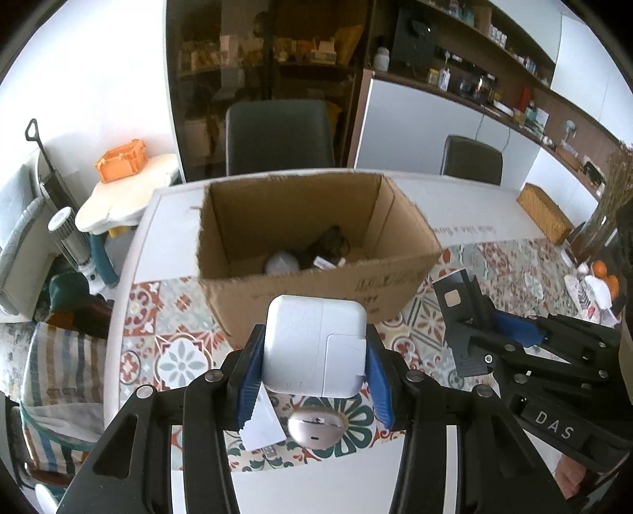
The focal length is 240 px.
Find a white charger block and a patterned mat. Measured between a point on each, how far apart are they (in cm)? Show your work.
White charger block: at (316, 344), depth ≈ 9.7 cm
Patterned mat: at (178, 356), depth ≈ 27.2 cm
Gap in the image plane ≈ 20.1 cm
Depth gap = 27.2 − 9.7 = 17.5 cm
Distance = √(gap in the image plane² + depth gap²) = √(20.1² + 17.5²) = 26.7 cm
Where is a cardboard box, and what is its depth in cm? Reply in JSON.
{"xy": [316, 284], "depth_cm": 20.4}
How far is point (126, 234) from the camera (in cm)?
133.1
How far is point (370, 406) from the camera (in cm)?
25.8
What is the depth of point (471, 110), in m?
0.855
